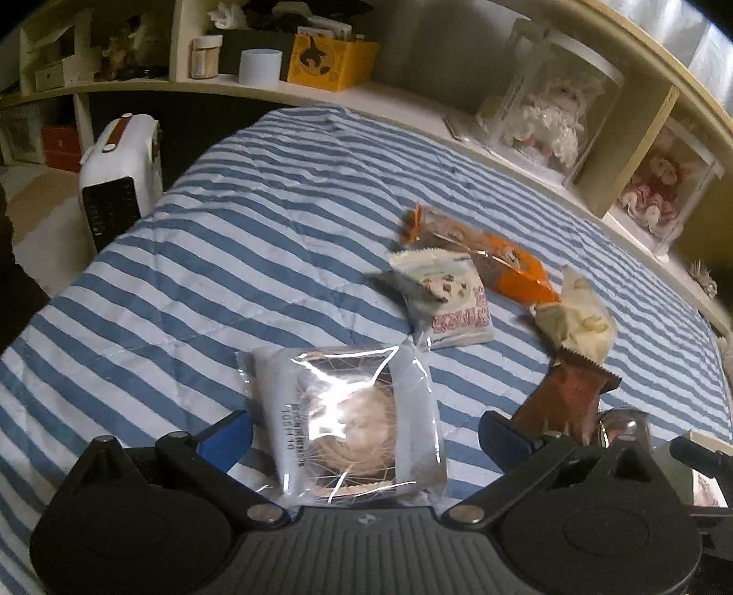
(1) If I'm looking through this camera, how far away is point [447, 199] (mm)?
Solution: Approx. 314 millimeters.
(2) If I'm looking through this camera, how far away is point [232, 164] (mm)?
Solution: Approx. 270 millimeters.
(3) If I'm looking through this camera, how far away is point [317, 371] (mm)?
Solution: Approx. 155 millimeters.
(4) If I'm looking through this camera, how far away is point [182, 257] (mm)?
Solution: Approx. 192 millimeters.
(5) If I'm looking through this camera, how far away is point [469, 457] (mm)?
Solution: Approx. 185 millimeters.
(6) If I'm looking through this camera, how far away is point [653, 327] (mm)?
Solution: Approx. 318 millimeters.
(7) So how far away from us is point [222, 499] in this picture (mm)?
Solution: Approx. 64 millimeters.
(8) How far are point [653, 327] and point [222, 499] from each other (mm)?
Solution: Approx. 470 millimeters.
